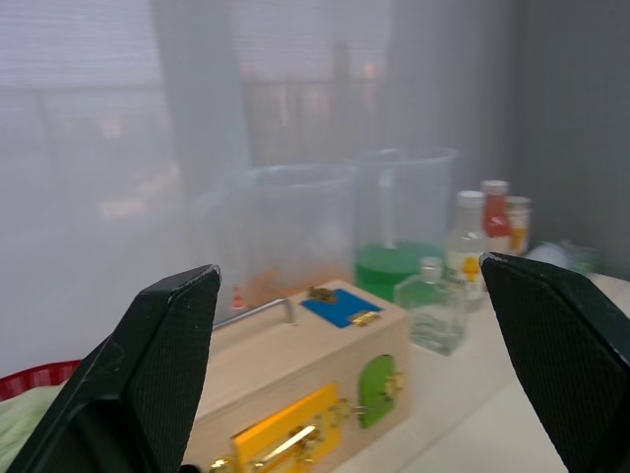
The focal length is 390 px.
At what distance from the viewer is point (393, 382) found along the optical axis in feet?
1.316

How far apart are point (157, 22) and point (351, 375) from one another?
0.492 m

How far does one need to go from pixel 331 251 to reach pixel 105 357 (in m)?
0.450

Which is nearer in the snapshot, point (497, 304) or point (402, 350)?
point (497, 304)

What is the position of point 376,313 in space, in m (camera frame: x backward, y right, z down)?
(-0.405, 0.063, 0.079)

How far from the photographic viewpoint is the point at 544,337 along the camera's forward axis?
7.5 cm

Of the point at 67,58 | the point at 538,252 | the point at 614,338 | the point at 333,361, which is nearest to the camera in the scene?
the point at 614,338

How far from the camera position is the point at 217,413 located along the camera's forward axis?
0.952 feet

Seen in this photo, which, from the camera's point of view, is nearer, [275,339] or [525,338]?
[525,338]

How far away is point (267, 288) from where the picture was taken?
19.63 inches

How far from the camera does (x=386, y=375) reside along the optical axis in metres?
0.393

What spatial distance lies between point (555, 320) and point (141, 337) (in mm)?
74

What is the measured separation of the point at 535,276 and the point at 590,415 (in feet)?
0.086

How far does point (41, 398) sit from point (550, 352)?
429 mm

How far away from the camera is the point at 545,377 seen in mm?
75

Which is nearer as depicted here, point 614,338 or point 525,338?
point 614,338

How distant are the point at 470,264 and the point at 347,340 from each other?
0.337 metres

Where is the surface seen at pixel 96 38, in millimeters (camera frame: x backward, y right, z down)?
(-468, -266, -242)

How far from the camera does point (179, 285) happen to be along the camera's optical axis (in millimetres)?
80

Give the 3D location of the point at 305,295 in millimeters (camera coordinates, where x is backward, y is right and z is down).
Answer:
(-460, -11, 67)

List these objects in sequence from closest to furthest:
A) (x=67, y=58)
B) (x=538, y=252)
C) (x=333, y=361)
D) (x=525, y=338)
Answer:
(x=525, y=338) → (x=333, y=361) → (x=67, y=58) → (x=538, y=252)

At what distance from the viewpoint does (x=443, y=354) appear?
1.751 feet

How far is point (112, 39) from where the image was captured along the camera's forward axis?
0.477m
